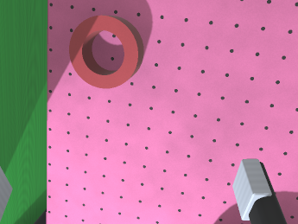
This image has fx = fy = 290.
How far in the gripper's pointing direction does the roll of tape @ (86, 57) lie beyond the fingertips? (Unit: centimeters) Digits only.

10.9

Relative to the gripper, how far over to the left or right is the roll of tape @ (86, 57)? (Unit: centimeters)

left by 3.2

